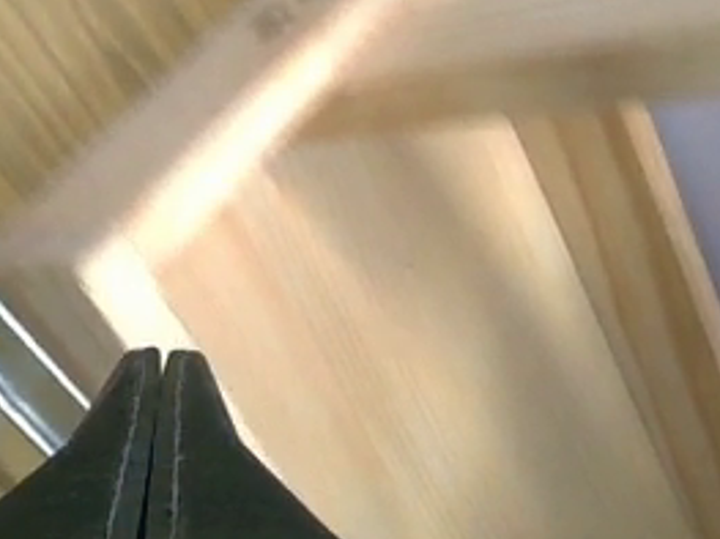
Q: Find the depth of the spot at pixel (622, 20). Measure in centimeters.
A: ~24 cm
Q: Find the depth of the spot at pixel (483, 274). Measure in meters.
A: ~0.42 m
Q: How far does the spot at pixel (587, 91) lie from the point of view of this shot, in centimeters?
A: ~25 cm
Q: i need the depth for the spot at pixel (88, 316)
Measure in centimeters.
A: ~23 cm
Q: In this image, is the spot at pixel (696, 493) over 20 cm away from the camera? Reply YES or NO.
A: YES
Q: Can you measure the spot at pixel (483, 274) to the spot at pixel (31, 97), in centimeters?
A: ~20 cm
